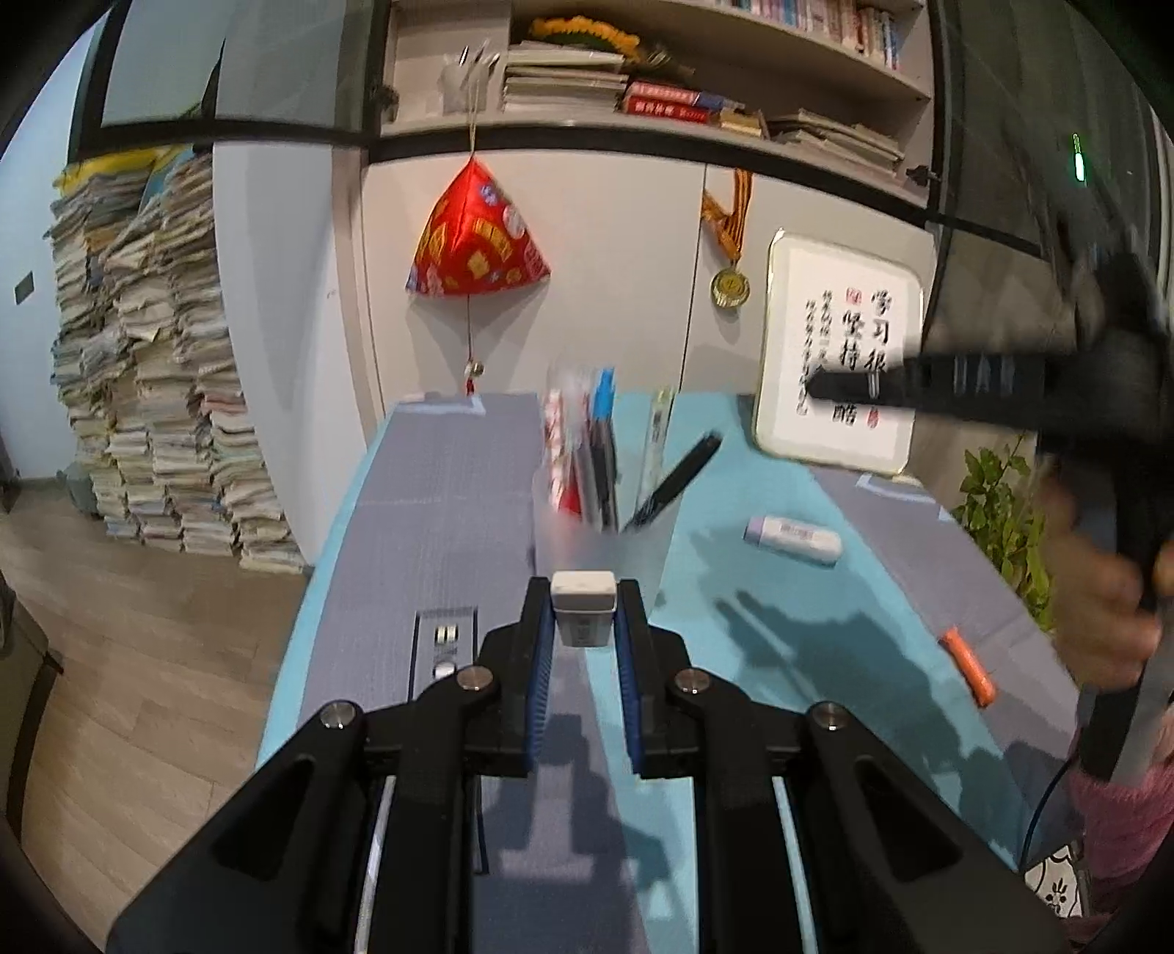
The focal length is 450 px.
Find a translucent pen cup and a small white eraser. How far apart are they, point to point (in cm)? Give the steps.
Translucent pen cup: pixel (564, 541), depth ≈ 21.1 cm
Small white eraser: pixel (580, 594), depth ≈ 11.1 cm
Offset across the image ≈ 1.0 cm
Depth offset = 21.1 − 11.1 = 10.0 cm
Distance = √(offset across the image² + depth offset²) = √(1.0² + 10.0²) = 10.0 cm
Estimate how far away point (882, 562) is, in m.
0.314
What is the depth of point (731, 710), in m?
0.070
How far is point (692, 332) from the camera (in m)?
0.707
